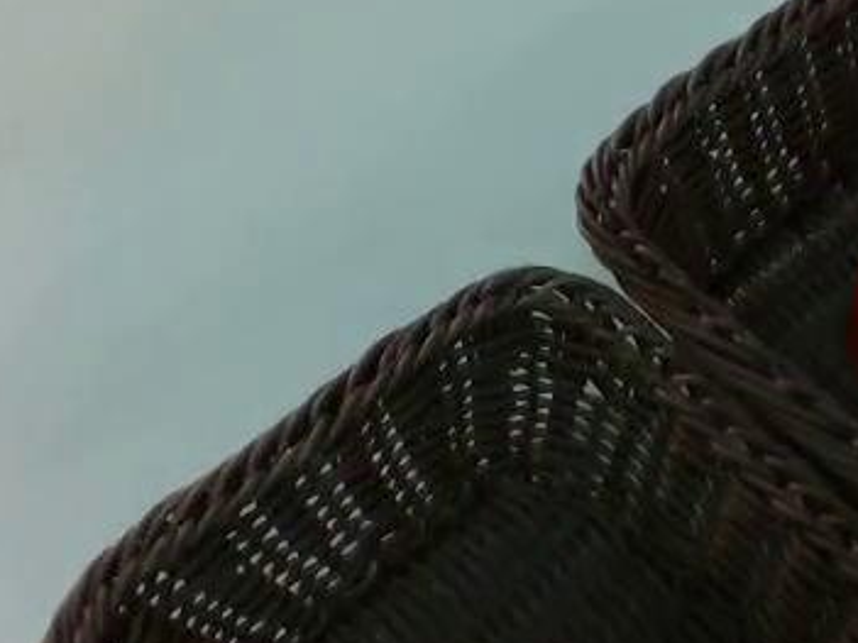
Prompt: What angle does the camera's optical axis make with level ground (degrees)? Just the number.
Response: 58

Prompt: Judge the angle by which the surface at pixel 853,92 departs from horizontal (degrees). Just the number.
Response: 72

